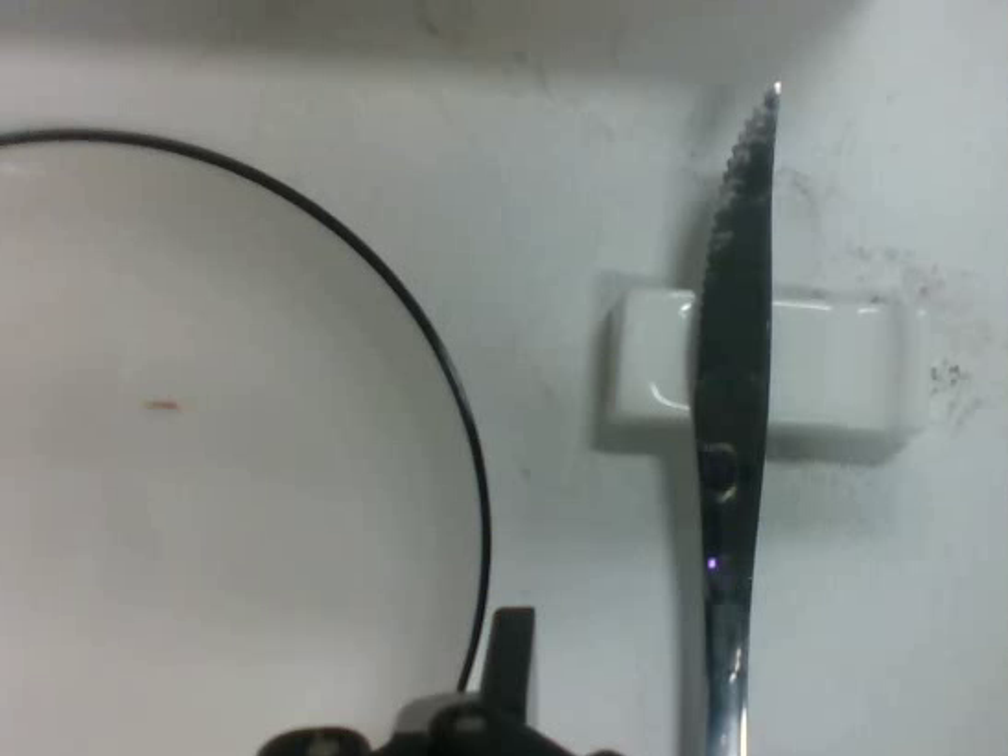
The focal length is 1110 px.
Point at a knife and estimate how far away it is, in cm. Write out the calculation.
Pixel: (730, 395)
Opposite edges: (697, 452), (763, 455)
Size in the image = √((763 - 697)² + (455 - 452)²) = 66 px
Actual size ≈ 1.5 cm
Distance from the camera = focal length · actual size / size in the image = 1110 · 1.5 / 66 = 25.2 cm
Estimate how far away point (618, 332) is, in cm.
25.9
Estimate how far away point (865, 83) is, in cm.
28.7
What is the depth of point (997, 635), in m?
0.27
